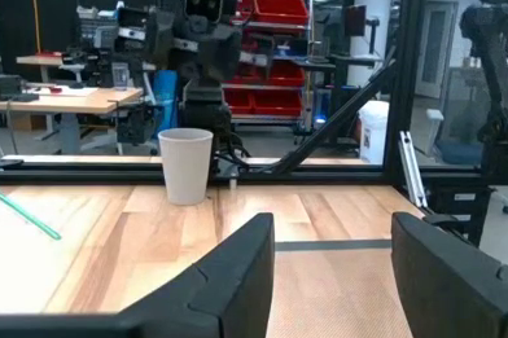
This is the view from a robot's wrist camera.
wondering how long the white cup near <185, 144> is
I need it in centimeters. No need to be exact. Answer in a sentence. A ruler laid along the white cup near <185, 144> would read about 12 cm.
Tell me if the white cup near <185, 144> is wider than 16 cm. No
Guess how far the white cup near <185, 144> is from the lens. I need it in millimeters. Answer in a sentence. Measured from the camera, the white cup near <185, 144> is 623 mm away.
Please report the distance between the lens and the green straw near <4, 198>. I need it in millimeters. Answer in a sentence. The green straw near <4, 198> has a depth from the camera of 628 mm.
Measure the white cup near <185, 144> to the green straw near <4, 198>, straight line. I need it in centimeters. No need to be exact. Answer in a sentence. The distance separating the white cup near <185, 144> and the green straw near <4, 198> is roughly 29 cm.
